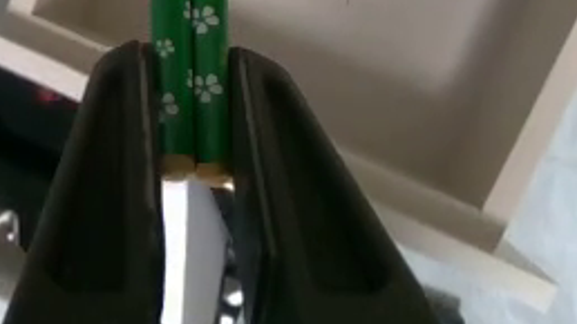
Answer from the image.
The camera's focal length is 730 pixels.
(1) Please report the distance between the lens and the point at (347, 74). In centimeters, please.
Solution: 60.8
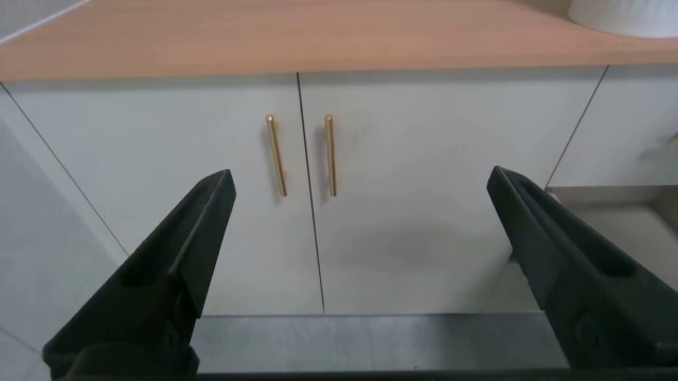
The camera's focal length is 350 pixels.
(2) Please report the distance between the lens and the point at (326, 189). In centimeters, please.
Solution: 56.3
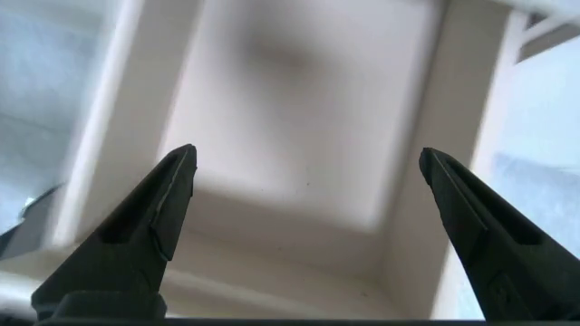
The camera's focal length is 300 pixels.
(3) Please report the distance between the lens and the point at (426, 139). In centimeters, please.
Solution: 35.1
